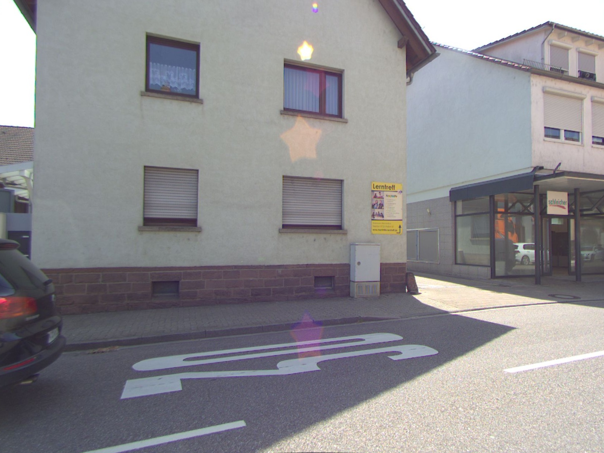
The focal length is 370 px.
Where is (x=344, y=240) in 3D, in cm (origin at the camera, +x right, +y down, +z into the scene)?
(116, 36, 1001)

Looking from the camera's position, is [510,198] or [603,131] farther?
[510,198]

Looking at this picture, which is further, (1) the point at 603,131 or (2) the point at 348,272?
(1) the point at 603,131

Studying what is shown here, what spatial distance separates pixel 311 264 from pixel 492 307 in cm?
441

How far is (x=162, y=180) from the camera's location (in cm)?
874

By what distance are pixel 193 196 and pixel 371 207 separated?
4711mm

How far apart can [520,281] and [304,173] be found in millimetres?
8571

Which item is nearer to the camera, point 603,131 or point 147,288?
point 147,288

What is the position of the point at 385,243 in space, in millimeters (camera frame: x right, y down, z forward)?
(2356, 466, 10407)

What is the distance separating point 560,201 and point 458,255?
14.0 feet

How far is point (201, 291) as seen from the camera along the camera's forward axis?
8783 millimetres

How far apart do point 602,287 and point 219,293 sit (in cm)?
1177

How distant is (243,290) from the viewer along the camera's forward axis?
9127 millimetres

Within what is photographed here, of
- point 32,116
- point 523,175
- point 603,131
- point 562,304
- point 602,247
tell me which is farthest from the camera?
point 602,247

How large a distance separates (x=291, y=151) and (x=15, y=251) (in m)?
6.88

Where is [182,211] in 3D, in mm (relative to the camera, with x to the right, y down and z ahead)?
(-2798, -336, 8898)

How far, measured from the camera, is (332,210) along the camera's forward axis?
10061mm

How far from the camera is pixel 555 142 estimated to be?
1247 centimetres

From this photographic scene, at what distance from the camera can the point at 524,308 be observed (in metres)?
7.94

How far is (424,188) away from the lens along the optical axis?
1745 centimetres

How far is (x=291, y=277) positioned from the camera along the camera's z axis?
9476 millimetres

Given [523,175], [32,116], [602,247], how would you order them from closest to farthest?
[32,116] < [523,175] < [602,247]

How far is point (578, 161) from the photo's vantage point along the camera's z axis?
12.8 metres
